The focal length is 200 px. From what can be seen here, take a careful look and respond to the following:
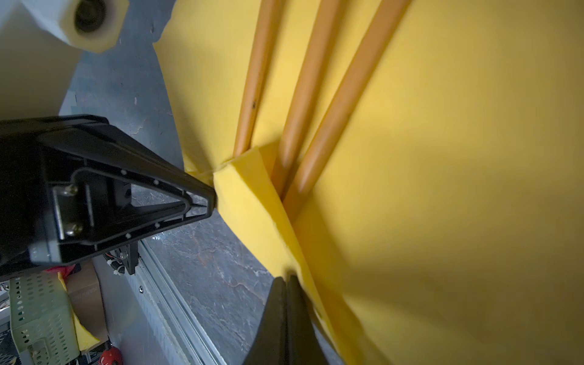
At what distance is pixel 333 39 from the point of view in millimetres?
68

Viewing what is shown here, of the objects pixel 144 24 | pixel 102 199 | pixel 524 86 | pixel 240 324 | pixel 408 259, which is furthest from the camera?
pixel 144 24

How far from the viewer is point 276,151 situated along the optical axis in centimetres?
9.4

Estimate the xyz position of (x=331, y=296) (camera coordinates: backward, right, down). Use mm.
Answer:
(-89, 20, 49)

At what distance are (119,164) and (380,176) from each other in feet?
0.40

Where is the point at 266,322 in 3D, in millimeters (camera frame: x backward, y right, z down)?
(-69, -7, 46)

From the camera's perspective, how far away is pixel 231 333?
152 mm

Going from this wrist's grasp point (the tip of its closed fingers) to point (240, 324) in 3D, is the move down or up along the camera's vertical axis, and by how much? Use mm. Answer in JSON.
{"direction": "down", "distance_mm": 47}

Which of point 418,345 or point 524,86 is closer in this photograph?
point 524,86

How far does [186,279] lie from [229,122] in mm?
152

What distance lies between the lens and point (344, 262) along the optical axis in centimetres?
8.2

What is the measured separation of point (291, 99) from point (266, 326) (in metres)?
0.08

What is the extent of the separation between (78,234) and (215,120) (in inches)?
3.61

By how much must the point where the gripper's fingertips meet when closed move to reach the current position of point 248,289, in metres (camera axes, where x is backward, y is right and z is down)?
(-0.035, -0.023, 0.018)

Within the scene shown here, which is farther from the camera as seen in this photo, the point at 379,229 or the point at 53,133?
the point at 53,133

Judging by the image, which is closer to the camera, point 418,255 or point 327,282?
point 418,255

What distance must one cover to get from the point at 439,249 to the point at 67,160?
0.513 feet

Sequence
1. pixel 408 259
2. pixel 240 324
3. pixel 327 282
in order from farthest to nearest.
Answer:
1. pixel 240 324
2. pixel 327 282
3. pixel 408 259

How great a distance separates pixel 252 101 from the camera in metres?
0.09

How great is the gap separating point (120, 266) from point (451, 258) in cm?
47.2

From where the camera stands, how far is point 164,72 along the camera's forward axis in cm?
15.2

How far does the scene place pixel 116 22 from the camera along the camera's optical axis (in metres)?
0.10

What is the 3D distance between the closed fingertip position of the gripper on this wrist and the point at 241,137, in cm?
7.2

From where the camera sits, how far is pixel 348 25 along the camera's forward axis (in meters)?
0.07

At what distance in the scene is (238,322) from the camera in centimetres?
14.3

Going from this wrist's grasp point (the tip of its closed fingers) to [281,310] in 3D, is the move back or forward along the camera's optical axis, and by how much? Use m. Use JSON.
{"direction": "back", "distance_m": 0.021}

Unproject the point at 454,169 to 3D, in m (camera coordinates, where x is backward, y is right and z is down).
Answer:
(-0.056, 0.046, -0.001)
